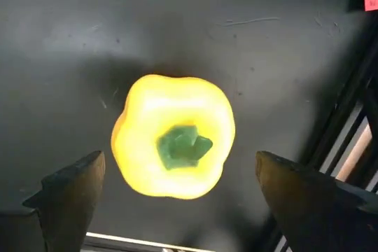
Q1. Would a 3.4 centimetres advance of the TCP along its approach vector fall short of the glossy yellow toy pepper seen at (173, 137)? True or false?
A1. false

